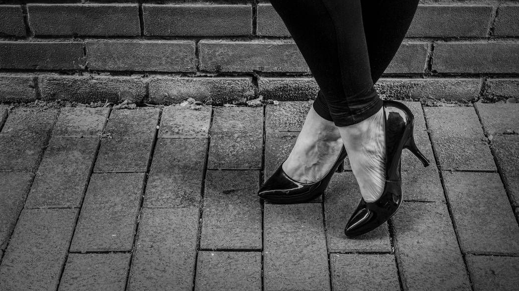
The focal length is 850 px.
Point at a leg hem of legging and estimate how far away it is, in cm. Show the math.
Location: (359, 114)
Edge pixels: (335, 125), (382, 103)
Apparent size = √((382 - 335)² + (125 - 103)²) = 52 px
True size ≈ 8.0 cm
Depth = focal length · true size / apparent size = 850 · 8.0 / 52 = 130.8 cm
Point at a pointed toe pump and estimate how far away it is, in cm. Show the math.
Location: (392, 171)
Edge pixels: (367, 231), (408, 108)
Apparent size = √((408 - 367)² + (231 - 108)²) = 130 px
True size ≈ 21.5 cm
Depth = focal length · true size / apparent size = 850 · 21.5 / 130 = 140.6 cm
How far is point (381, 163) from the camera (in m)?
1.382
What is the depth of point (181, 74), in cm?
178.4
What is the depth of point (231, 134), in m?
1.683
